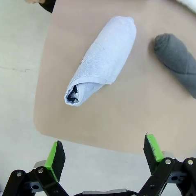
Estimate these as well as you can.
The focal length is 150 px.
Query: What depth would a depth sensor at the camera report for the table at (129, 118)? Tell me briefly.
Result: The table at (129, 118) has a depth from the camera of 411 mm.
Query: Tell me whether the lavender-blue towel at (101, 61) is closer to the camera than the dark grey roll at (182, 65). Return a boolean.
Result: true
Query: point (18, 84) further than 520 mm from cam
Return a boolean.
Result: true
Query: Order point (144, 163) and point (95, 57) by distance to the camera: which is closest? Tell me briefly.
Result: Of point (144, 163) and point (95, 57), the camera is closer to point (95, 57).
